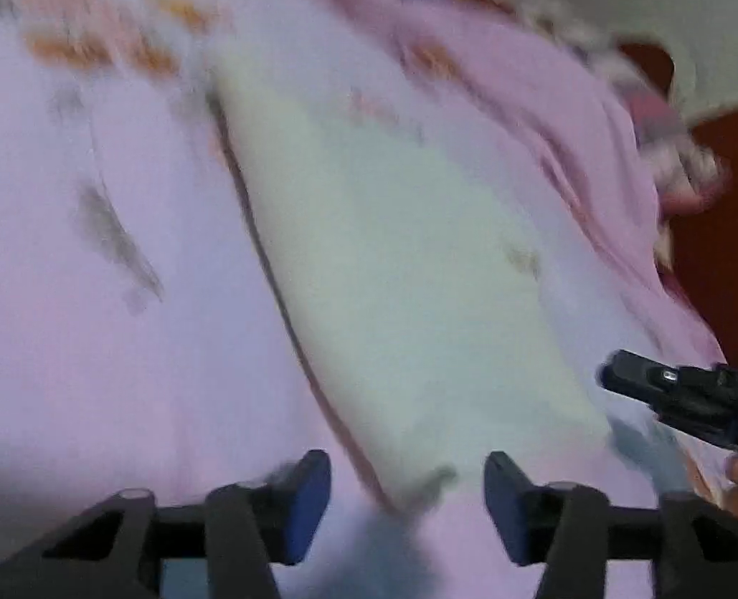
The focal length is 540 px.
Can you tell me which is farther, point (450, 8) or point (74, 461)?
point (450, 8)

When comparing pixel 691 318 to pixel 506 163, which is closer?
pixel 506 163

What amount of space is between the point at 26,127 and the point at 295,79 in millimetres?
274

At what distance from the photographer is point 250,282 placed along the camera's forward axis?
19.5 cm

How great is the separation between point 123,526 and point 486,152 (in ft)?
2.198

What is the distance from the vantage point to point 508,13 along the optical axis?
89.4cm

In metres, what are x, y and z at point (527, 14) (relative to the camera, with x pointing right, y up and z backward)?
(0.299, 0.568, -0.914)

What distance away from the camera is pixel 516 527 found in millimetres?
104

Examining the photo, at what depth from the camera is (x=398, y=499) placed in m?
0.161

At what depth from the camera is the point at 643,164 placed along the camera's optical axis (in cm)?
81.3

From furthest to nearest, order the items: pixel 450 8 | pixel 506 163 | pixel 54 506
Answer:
1. pixel 450 8
2. pixel 506 163
3. pixel 54 506

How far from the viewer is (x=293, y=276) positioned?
0.665ft

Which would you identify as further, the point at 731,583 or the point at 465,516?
the point at 465,516

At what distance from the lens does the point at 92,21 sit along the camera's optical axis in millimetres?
264

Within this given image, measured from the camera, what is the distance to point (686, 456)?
1.301ft

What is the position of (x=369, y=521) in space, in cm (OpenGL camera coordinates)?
(-0.1, -6.6, -15.0)

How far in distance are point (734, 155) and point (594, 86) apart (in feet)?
1.668

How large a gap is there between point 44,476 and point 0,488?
1.2cm

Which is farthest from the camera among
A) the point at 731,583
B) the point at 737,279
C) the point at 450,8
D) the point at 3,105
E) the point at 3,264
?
the point at 737,279

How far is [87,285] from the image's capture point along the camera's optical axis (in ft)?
0.475

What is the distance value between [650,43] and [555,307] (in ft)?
3.959

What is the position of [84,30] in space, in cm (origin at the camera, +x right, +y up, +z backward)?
(-16.8, 15.9, -25.2)

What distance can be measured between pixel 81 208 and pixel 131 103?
9.4cm
